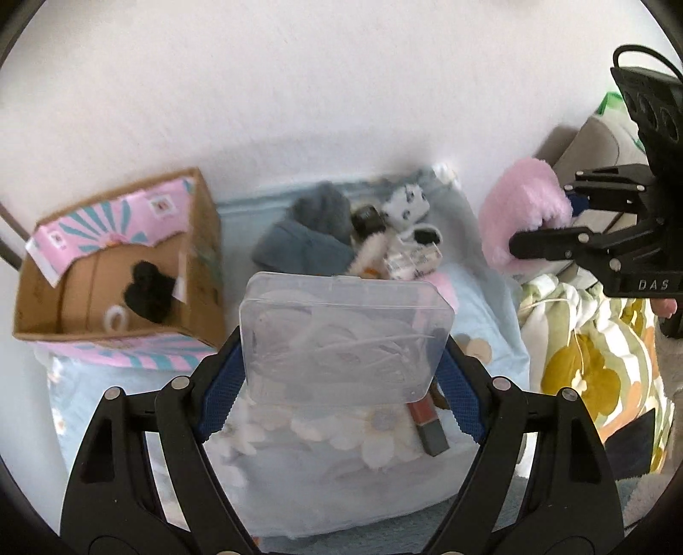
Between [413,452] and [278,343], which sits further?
[413,452]

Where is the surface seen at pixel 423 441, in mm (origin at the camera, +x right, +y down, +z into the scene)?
(88, 169, 228)

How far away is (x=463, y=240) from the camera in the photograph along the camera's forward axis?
338 millimetres

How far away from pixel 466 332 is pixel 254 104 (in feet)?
1.133

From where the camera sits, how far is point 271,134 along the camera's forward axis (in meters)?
0.257

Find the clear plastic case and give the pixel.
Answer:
(342, 337)

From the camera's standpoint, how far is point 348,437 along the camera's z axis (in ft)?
0.778

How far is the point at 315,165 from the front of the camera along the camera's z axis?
32.5 cm

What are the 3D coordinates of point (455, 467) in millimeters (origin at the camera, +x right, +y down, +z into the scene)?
(125, 203, 210)

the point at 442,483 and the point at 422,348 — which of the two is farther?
the point at 442,483

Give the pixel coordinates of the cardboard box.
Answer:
(201, 273)

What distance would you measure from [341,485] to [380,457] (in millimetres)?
52

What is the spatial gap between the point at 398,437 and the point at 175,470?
0.247 metres

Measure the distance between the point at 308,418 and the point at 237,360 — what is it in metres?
0.195

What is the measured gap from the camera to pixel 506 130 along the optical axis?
30.3 centimetres

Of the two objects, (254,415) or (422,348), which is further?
(254,415)

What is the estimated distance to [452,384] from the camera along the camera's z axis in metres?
0.085

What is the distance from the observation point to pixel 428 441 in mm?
225

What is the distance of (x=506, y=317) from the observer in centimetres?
28.3
